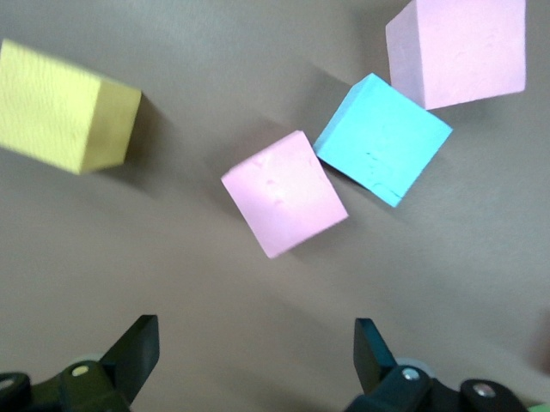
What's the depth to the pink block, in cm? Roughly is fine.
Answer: 21 cm
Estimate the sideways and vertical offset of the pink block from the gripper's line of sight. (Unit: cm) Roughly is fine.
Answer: right: 1 cm and up: 7 cm
